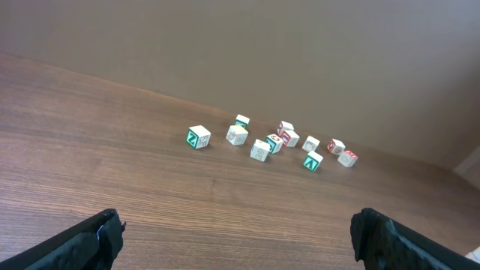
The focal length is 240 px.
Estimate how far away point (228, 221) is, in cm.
32.6
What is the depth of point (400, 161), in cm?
78.8
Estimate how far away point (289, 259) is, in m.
0.308
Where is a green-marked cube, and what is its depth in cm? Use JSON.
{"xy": [199, 134], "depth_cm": 43.7}
